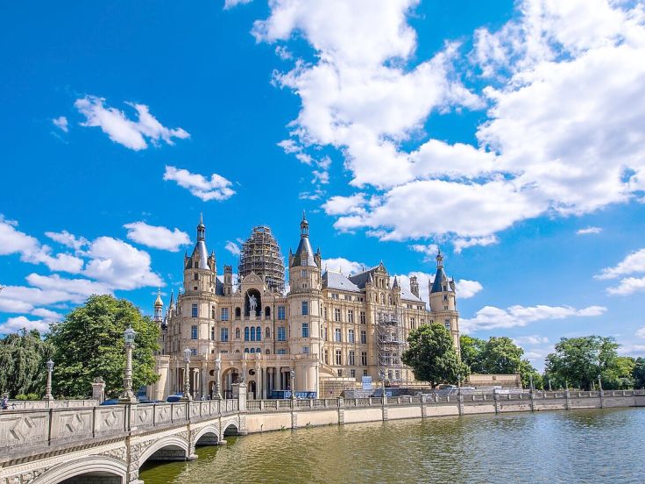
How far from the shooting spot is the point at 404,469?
28.0 m

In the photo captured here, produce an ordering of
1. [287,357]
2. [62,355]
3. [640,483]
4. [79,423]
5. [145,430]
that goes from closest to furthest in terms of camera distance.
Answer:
[79,423] → [145,430] → [640,483] → [62,355] → [287,357]

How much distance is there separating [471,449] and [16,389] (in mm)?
38774

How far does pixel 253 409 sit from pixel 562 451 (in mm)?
22194

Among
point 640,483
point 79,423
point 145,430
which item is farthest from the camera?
point 640,483

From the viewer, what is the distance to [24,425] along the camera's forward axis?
1197 cm

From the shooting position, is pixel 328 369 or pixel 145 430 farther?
pixel 328 369

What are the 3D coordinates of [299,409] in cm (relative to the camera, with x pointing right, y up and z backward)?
(-212, -1492, -4779)

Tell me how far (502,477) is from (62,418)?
21.1 metres

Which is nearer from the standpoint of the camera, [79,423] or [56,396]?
[79,423]

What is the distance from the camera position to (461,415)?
207ft

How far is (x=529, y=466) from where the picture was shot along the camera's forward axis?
97.0 feet

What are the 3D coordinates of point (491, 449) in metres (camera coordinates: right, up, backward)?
(10.77, -13.34, -35.15)

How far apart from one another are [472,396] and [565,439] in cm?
2687

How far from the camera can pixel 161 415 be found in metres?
23.2

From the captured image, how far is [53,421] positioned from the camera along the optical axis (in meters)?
13.2

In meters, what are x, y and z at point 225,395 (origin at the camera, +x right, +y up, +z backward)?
(-12.52, -19.76, -68.49)

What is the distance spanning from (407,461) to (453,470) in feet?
10.1

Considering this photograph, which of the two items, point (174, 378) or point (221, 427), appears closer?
point (221, 427)

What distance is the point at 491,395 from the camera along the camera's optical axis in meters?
68.9

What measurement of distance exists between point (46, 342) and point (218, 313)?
29605 millimetres

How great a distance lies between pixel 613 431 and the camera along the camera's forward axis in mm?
45239

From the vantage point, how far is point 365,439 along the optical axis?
130 ft
